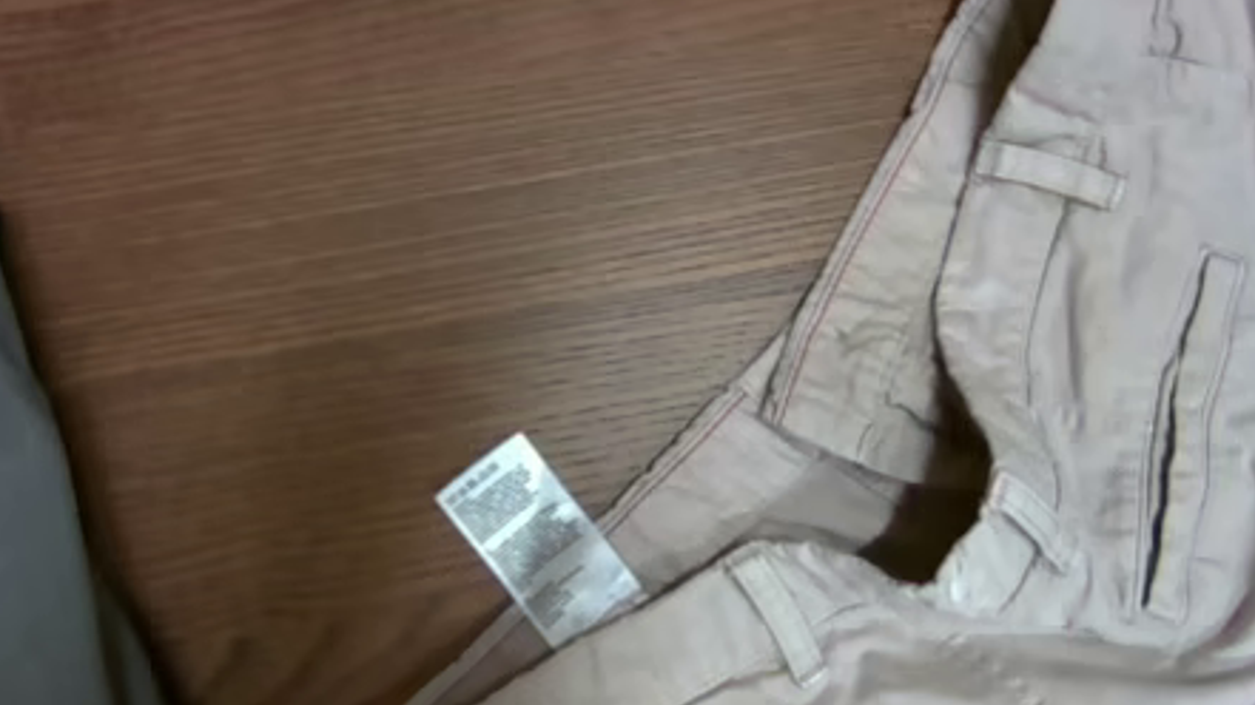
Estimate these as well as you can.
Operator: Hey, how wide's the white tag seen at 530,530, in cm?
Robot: approx. 3.6 cm
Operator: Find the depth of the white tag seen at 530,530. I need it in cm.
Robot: approx. 32.0 cm
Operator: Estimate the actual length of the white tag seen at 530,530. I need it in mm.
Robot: approx. 69 mm
